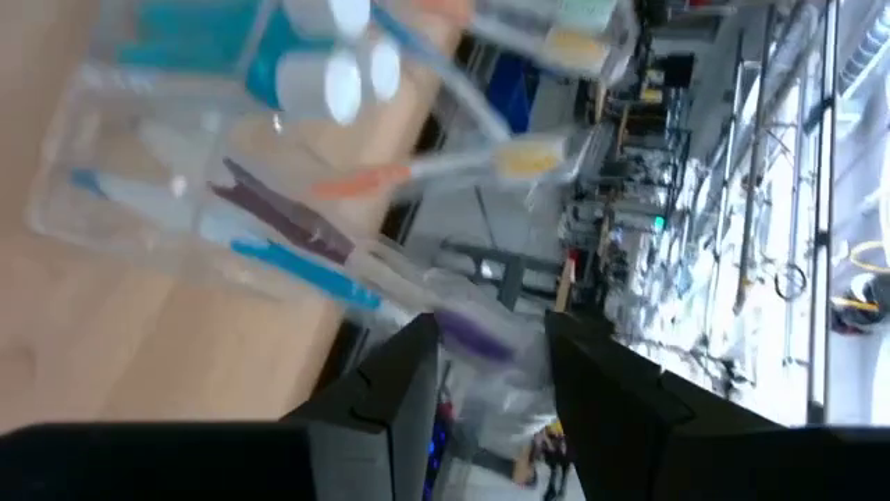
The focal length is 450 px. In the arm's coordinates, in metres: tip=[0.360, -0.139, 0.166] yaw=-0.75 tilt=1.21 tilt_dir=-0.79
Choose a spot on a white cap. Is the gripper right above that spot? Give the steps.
White cap: pixel (316, 75)
Going straight down, the gripper lands at: (47, 237)
Error right in the image: about 0.045 m
Error up in the image: about 0.056 m
Image right, in the arm's axes = (cos(yaw), sin(yaw)) = (cos(-0.75), sin(-0.75)) = (0.732, -0.682)
Image up, in the arm's axes = (-sin(yaw), cos(yaw)) = (0.682, 0.732)
Move = error right * image right + error up * image up = 0.045 * (0.732, -0.682) + 0.056 * (0.682, 0.732) = (0.071, 0.010) m
New position = tip + move = (0.360, -0.139) + (0.071, 0.010) = (0.431, -0.129) m
Distance to move = sqrt(0.071^2 + 0.010^2) = 0.072 m
Lined up (within 0.02 m)? 0.072 >= 0.02, so no
